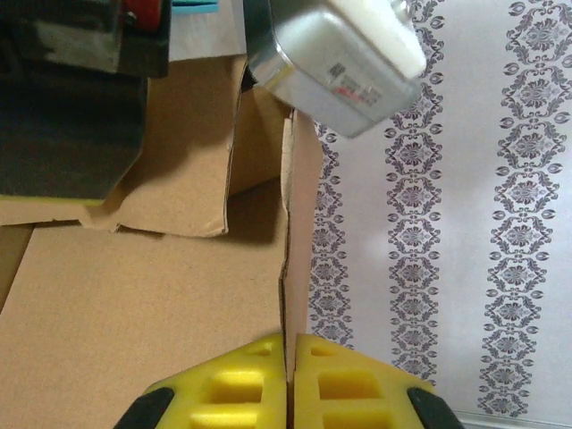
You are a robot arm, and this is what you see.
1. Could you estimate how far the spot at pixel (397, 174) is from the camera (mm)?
The spot at pixel (397, 174) sits about 473 mm away.
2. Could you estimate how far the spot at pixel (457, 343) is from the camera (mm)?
The spot at pixel (457, 343) sits about 546 mm away.
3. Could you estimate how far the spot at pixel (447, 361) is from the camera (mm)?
The spot at pixel (447, 361) sits about 563 mm away.
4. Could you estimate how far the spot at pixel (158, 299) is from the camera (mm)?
The spot at pixel (158, 299) sits about 130 mm away.
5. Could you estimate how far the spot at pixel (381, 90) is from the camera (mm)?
The spot at pixel (381, 90) sits about 78 mm away.
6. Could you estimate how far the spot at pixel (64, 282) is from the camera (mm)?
The spot at pixel (64, 282) sits about 146 mm away.
